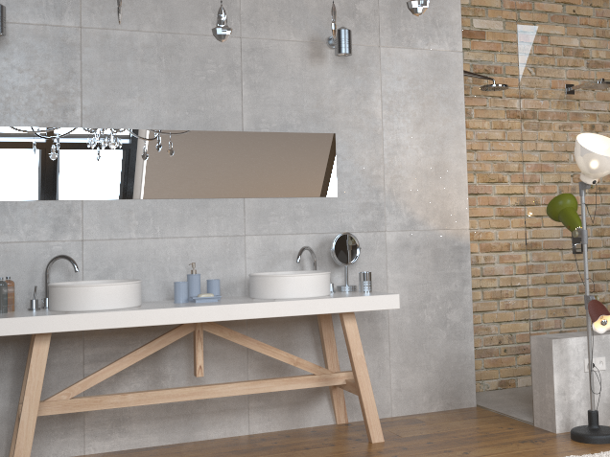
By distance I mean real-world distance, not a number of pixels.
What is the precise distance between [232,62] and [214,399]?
1874 millimetres

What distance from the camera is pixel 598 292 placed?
484cm

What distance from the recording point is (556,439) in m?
4.37

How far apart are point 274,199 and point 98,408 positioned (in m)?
1.46

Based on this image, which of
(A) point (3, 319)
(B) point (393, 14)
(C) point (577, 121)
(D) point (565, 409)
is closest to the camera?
(A) point (3, 319)

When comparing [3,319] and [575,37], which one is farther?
[575,37]

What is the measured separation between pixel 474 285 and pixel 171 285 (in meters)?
2.16

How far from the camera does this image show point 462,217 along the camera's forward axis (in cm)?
528

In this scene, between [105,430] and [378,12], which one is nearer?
[105,430]

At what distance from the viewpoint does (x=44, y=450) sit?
14.7ft

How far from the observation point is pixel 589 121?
4.85m

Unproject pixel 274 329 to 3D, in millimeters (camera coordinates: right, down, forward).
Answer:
(-167, 567, 4882)

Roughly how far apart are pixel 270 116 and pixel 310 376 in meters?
1.48

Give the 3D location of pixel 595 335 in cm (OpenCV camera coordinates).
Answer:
(159, 59, 458)

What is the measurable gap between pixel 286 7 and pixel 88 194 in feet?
5.11

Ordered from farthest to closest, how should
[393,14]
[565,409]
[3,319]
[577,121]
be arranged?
[393,14]
[577,121]
[565,409]
[3,319]

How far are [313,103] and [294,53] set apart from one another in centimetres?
31

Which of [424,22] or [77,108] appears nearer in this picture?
[77,108]

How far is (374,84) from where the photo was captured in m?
5.11

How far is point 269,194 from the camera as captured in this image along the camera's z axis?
488cm

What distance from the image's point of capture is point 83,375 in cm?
456

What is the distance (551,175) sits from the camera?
476cm

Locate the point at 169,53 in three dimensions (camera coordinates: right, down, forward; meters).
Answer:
(-0.75, -0.97, 4.72)
